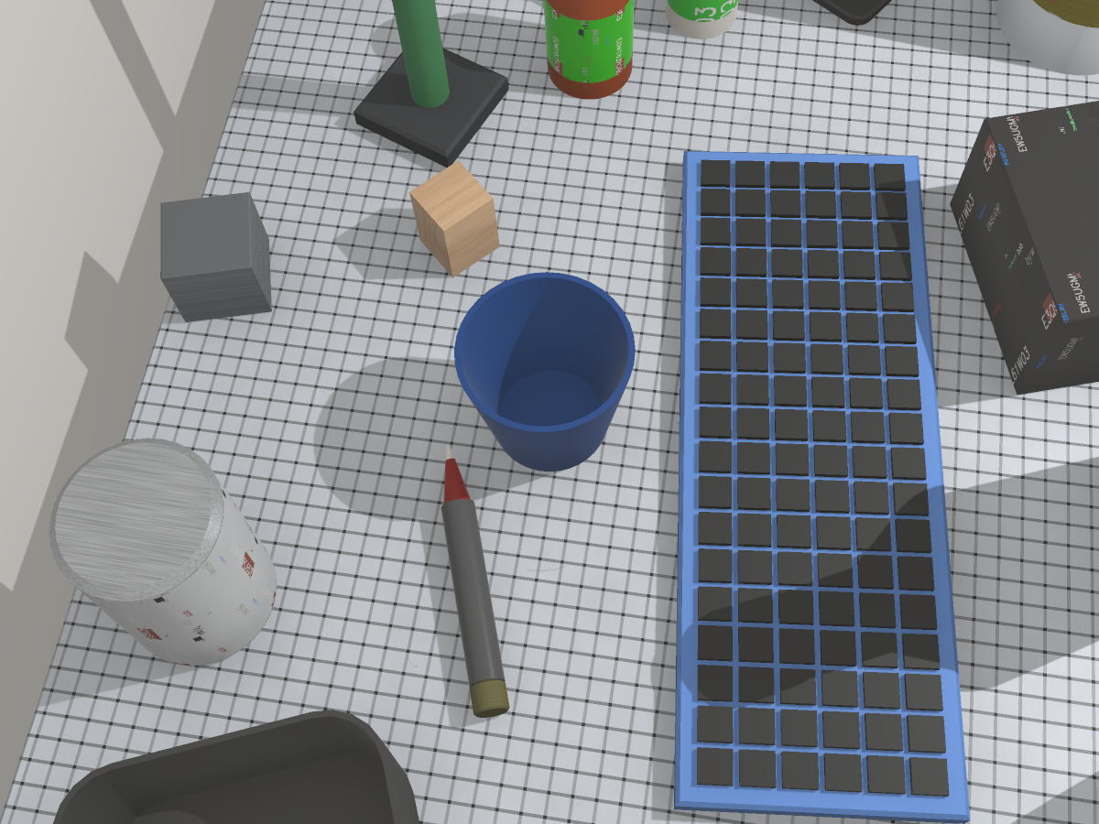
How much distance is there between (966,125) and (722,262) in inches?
6.97

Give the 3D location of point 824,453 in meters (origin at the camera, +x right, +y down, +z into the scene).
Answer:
(0.137, 0.021, 0.666)

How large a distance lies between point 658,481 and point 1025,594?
18.5cm

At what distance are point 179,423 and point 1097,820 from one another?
486 mm

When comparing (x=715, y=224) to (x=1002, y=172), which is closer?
(x=1002, y=172)

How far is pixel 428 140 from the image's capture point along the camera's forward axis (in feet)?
2.495

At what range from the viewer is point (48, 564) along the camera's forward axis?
76.1 cm

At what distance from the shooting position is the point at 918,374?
2.241 feet

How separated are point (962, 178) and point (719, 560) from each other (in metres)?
0.253

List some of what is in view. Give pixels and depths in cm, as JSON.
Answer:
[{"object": "can", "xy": [163, 551], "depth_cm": 55.8}, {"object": "block", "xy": [455, 218], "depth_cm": 69.9}]

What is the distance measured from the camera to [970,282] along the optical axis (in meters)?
0.724

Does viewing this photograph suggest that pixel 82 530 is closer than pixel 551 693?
Yes

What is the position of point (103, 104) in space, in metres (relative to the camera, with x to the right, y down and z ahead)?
(-0.251, -0.173, 0.755)

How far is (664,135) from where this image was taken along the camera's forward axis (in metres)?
0.774

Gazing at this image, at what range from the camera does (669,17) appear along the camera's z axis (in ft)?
2.638

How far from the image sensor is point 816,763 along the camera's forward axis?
602 mm

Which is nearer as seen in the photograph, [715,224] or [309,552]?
[309,552]

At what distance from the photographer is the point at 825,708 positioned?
24.22 inches
